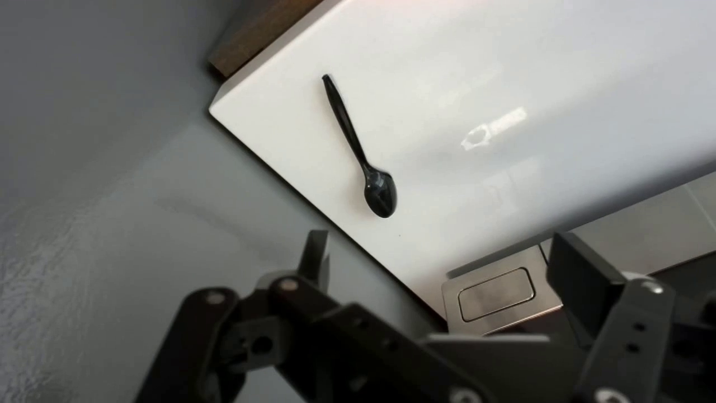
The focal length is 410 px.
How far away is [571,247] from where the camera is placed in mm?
144

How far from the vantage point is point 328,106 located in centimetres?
29.3

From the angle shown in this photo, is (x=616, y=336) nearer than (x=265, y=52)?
Yes

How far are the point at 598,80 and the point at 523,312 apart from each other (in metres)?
0.183

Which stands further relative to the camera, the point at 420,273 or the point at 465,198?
the point at 420,273

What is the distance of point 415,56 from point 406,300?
28.1 centimetres

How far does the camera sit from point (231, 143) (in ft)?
1.062

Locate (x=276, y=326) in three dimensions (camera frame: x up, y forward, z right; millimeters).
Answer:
(-34, 113, -23)

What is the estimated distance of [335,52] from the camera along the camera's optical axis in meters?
0.266

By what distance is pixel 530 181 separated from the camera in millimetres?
340

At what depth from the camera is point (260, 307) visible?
11.3cm

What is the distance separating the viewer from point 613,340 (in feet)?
0.286

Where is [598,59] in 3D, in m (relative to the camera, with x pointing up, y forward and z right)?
(0.094, 0.269, 0.155)

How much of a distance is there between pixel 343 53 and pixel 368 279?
0.778 ft

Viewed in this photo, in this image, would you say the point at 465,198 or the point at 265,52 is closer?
the point at 265,52

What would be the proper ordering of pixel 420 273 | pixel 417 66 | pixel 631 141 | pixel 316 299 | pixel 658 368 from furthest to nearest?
pixel 420 273 > pixel 631 141 > pixel 417 66 > pixel 316 299 > pixel 658 368

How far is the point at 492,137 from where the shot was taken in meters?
0.311

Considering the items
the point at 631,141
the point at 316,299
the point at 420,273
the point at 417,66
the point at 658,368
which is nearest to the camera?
the point at 658,368

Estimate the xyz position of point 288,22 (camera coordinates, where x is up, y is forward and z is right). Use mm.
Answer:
(127, 288, -51)

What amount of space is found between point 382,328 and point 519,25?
234 millimetres

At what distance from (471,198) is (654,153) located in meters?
0.142

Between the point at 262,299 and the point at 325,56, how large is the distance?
19.6 centimetres

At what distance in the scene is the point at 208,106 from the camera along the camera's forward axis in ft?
1.024
